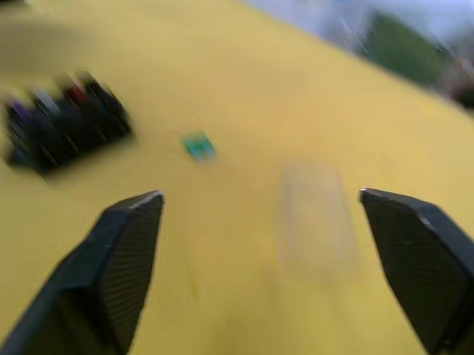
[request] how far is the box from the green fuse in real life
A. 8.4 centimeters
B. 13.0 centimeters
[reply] A
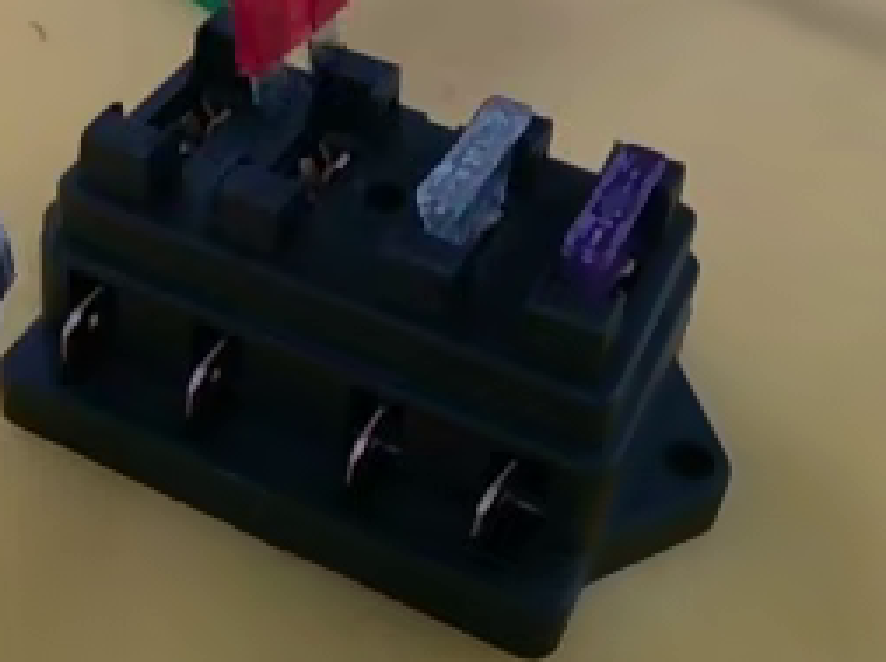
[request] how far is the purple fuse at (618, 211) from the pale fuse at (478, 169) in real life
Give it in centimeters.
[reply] 1.4 centimeters
